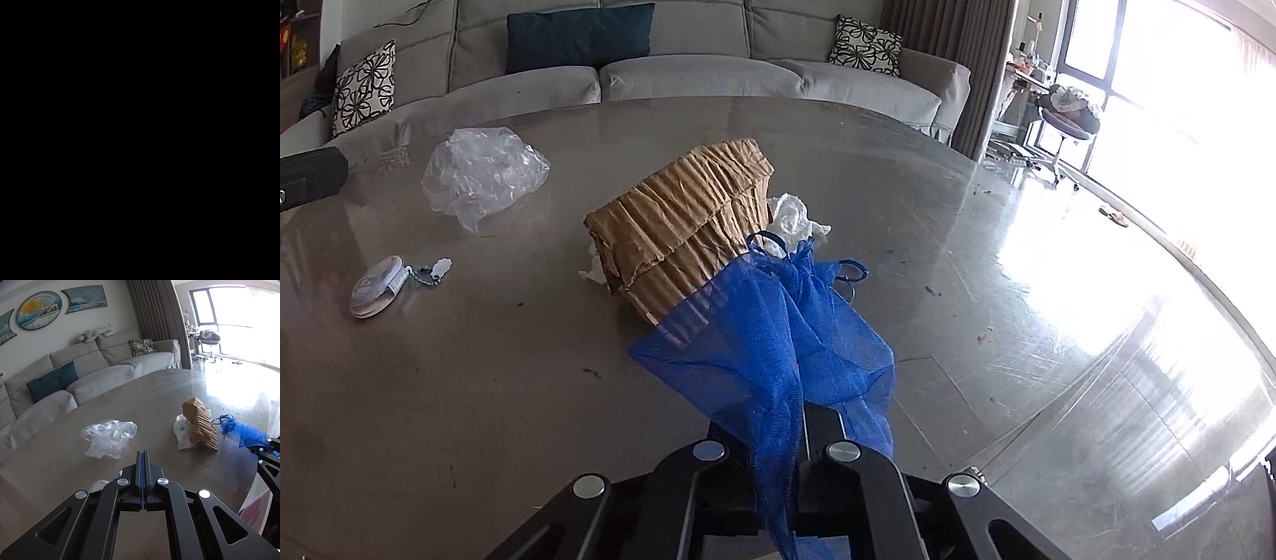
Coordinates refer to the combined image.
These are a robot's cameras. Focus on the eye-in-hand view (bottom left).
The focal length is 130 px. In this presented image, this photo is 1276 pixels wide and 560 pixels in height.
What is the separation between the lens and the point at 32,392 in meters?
1.12

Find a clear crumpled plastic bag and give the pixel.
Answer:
[108,436]

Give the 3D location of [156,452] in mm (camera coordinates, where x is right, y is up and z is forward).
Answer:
(35, -65, 264)

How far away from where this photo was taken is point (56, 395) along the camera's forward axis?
3.607ft

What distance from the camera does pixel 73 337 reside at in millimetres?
1555

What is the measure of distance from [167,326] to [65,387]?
1.87 metres

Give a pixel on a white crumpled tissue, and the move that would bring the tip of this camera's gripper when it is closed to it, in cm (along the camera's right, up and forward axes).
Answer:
(183, 433), offset (8.7, 1.2, 12.6)

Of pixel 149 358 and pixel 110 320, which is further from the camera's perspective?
pixel 110 320

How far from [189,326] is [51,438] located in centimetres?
359.9

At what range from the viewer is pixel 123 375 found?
4.440ft

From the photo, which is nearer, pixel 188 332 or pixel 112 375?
pixel 112 375

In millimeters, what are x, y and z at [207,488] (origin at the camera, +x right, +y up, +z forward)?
(108, -107, 169)

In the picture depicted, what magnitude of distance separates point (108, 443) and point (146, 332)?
2598 millimetres

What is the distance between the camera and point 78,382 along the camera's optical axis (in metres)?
1.26

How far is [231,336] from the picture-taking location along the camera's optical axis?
2.36 metres

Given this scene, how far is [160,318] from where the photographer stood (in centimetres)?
180.5

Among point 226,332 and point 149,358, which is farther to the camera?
point 226,332

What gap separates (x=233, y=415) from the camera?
295 millimetres

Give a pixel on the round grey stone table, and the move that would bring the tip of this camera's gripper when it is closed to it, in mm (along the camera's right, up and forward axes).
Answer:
(53, 463), offset (-235, -78, 163)

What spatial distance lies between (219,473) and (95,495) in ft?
0.67

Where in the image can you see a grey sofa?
(88, 375)
